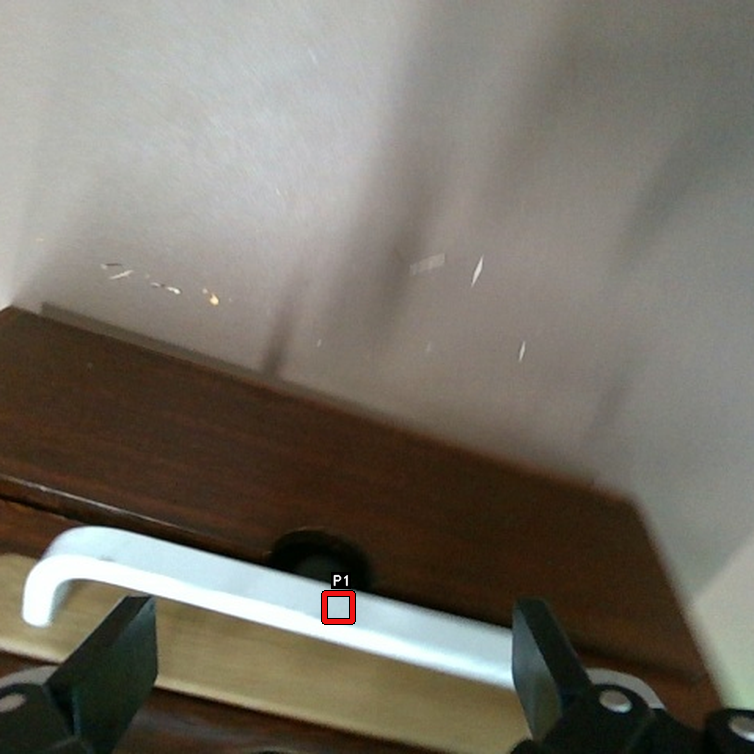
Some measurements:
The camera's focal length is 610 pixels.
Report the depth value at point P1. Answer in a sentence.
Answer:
Point P1 sits 6.7 inches from the camera.
